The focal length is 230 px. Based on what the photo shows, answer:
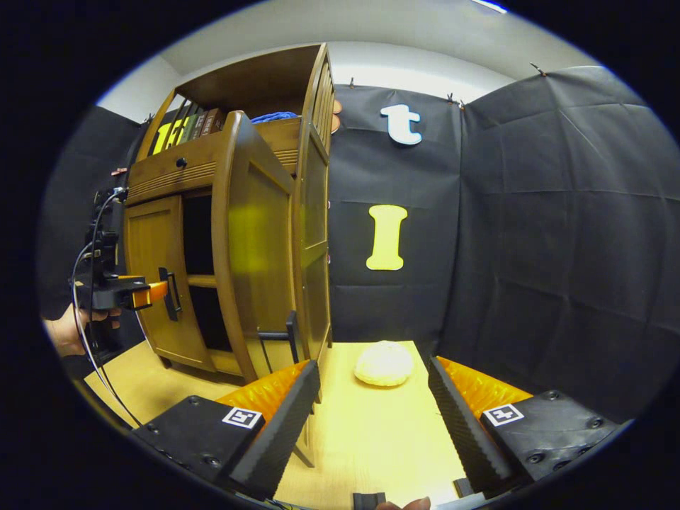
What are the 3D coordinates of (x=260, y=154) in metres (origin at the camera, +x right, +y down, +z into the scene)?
(-0.077, -0.106, 0.184)

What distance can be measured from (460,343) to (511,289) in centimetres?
45.0

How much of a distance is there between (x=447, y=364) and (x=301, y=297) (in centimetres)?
35.1

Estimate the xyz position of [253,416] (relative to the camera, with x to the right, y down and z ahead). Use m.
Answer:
(-0.039, 0.074, 0.067)

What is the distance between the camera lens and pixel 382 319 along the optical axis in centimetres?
106.1

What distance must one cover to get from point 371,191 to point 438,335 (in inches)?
36.49

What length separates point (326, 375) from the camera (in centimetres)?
63.8

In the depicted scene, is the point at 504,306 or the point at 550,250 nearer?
the point at 550,250

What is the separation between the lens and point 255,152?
17.0cm

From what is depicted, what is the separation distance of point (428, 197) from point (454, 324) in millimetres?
733

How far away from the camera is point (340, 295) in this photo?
102.6cm

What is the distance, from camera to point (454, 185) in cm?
96.0

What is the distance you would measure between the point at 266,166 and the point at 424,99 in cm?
120.6

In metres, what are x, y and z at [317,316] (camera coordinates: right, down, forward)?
(-0.063, 0.189, 0.590)

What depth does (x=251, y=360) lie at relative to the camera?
14.8 centimetres

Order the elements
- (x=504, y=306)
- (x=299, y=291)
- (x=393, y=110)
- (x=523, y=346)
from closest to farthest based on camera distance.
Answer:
1. (x=299, y=291)
2. (x=523, y=346)
3. (x=504, y=306)
4. (x=393, y=110)

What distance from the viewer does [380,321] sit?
1.063 m

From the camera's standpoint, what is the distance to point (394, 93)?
88.5 cm

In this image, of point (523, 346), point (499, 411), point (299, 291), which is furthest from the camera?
point (523, 346)

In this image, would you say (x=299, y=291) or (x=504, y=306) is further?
(x=504, y=306)

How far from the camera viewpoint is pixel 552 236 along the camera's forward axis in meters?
0.478

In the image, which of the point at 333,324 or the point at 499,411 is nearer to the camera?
the point at 499,411

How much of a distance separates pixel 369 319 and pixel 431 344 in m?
0.422
